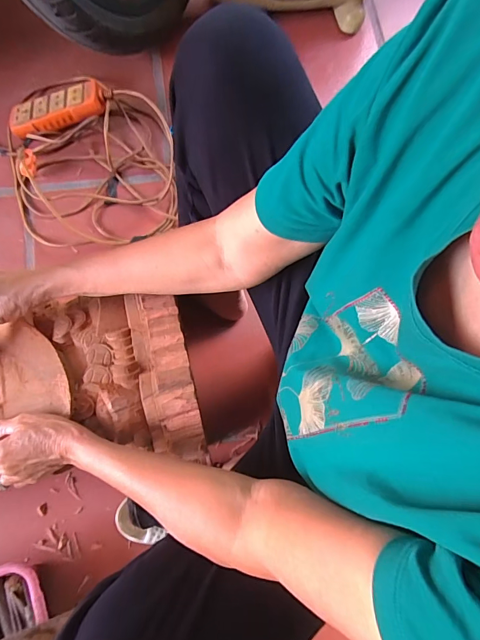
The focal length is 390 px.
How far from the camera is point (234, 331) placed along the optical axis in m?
0.69

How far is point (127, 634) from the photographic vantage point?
27.4 centimetres

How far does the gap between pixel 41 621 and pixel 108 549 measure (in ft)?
0.40

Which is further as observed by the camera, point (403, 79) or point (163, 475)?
point (163, 475)

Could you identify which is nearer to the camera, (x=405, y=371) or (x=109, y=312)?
(x=405, y=371)

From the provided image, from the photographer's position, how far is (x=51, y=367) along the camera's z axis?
0.46m

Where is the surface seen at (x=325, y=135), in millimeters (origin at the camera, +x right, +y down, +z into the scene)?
(58, -129, 282)

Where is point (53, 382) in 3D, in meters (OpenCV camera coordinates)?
(-0.233, 0.078, 0.454)

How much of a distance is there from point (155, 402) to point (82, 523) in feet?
1.00

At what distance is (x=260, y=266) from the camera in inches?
15.20

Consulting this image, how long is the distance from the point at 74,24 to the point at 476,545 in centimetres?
84.7

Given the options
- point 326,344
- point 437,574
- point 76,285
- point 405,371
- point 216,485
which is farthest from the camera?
point 76,285

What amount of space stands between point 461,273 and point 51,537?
66.1 cm

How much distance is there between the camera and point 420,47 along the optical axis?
218mm

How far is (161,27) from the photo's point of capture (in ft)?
2.61

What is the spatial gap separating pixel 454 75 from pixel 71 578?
736 mm

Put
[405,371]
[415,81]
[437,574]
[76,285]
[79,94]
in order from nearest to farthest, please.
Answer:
[437,574]
[415,81]
[405,371]
[76,285]
[79,94]

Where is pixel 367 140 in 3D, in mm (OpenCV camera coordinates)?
(77, -110, 250)

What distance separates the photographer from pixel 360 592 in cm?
21.0

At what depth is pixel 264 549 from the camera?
0.28 m

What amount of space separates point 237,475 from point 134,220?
554 millimetres

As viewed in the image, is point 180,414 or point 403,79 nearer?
point 403,79

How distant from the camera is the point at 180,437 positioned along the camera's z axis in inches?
18.56
